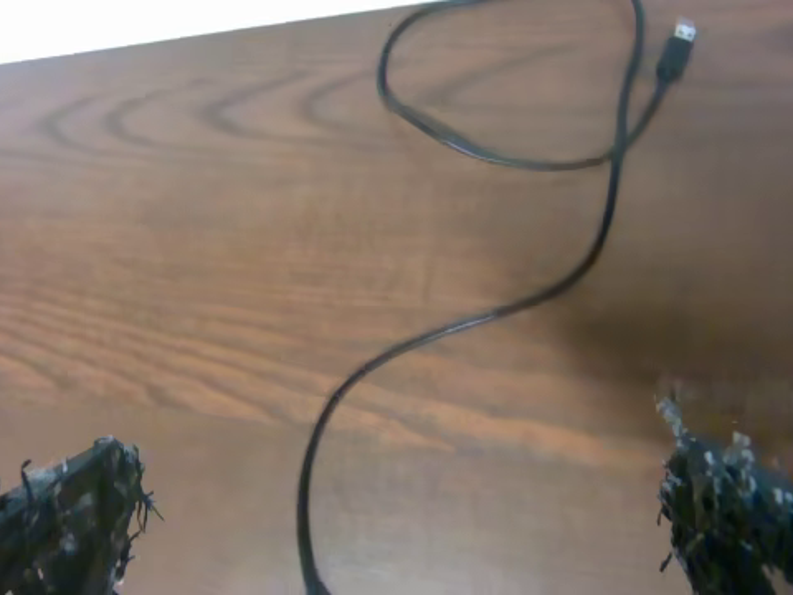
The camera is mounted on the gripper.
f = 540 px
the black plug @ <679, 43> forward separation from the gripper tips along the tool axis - 12.0 in
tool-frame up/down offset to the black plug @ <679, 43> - Up 3.0 in
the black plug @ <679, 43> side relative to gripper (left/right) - Right
